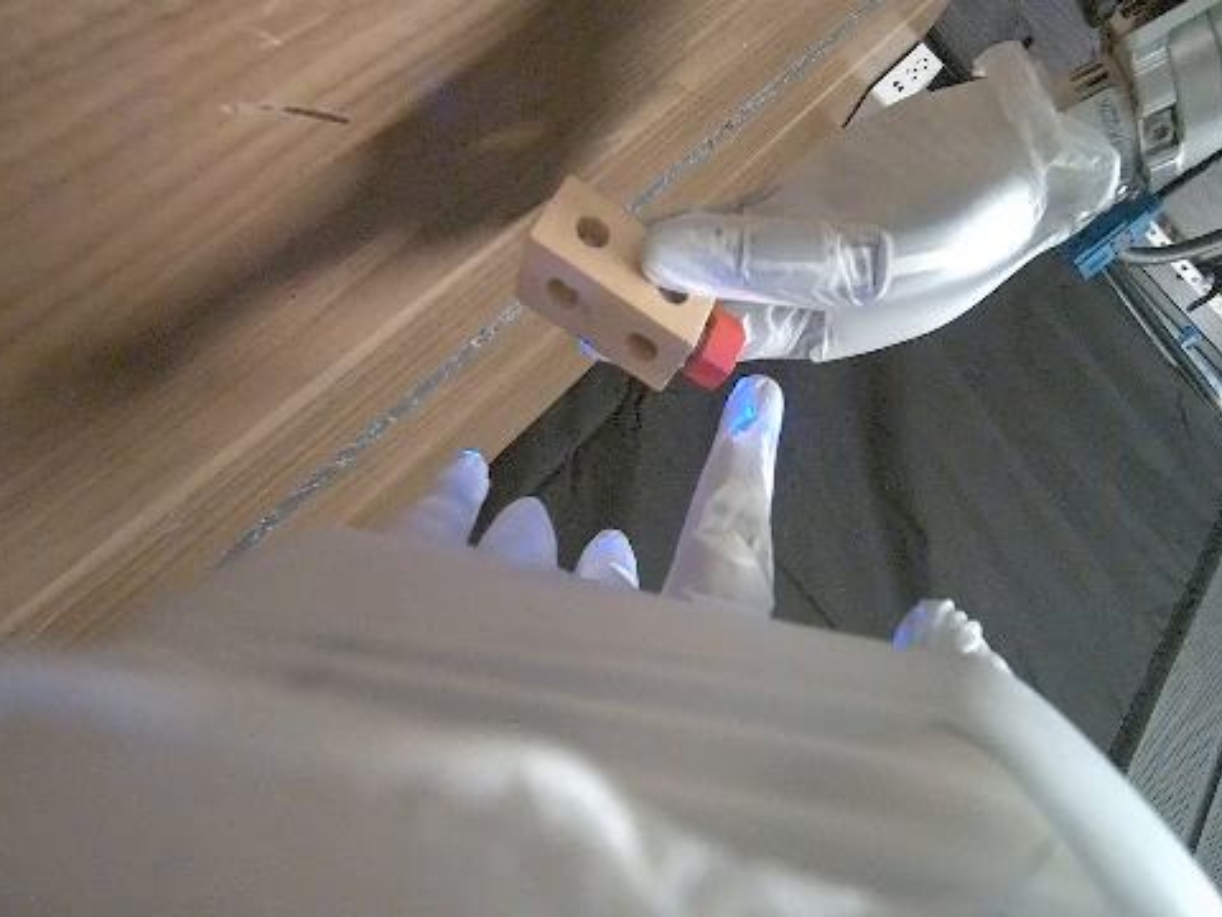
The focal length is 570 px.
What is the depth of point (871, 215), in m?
0.183
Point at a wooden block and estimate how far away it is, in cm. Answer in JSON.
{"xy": [581, 284], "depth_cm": 17.5}
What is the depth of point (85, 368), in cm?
15.9
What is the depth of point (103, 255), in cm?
14.1
